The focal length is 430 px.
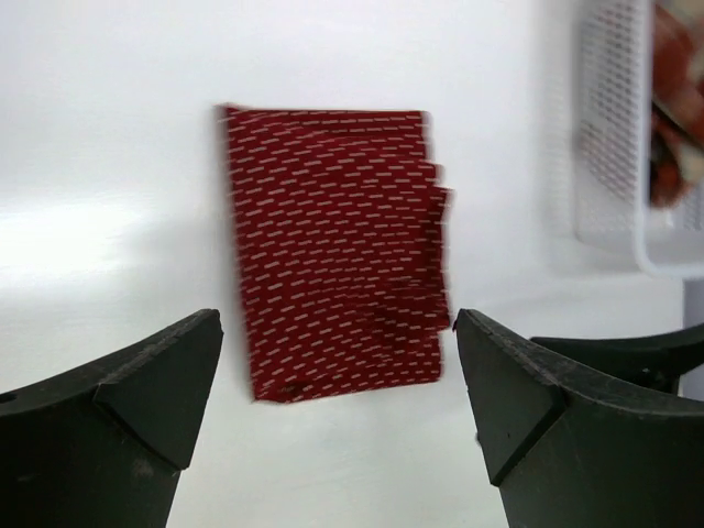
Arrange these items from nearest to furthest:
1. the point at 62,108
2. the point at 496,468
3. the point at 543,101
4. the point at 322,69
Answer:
1. the point at 496,468
2. the point at 62,108
3. the point at 322,69
4. the point at 543,101

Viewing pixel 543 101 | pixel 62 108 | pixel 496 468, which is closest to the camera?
pixel 496 468

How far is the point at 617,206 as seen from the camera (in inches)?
18.05

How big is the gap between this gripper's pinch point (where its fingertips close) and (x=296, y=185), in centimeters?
23.3

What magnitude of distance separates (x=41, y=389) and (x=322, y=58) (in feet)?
1.227

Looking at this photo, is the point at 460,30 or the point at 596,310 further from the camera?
the point at 596,310

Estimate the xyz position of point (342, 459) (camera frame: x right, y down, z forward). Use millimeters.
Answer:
(-12, 184, 416)

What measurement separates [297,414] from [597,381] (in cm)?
34.4

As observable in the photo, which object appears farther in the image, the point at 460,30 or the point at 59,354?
the point at 460,30

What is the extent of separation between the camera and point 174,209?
34.3 cm

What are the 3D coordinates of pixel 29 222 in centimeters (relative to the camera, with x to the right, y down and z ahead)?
(-23.3, -3.4, 30.4)

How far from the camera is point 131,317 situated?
1.097ft

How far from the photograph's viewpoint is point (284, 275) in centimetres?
36.2

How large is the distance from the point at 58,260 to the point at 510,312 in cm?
44.1

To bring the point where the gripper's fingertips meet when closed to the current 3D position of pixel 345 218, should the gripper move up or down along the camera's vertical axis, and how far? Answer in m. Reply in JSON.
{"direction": "up", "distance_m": 0.061}

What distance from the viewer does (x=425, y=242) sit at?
0.402m

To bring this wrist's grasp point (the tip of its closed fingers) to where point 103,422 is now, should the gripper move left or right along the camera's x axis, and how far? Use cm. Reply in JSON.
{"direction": "left", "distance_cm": 4.2}

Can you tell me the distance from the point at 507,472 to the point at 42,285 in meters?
0.337

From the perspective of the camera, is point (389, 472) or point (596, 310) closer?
point (389, 472)

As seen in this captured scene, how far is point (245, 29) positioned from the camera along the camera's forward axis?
358mm

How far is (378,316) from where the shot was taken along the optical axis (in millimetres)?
393

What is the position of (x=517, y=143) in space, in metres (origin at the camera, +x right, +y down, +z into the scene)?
(0.184, -0.144, 0.486)

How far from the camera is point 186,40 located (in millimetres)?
340

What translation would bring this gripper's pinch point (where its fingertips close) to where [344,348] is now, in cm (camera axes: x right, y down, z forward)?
(-0.3, 5.3, 23.4)

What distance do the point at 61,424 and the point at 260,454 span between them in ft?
1.128

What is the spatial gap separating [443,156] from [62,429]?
426 mm

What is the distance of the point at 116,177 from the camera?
0.325 metres
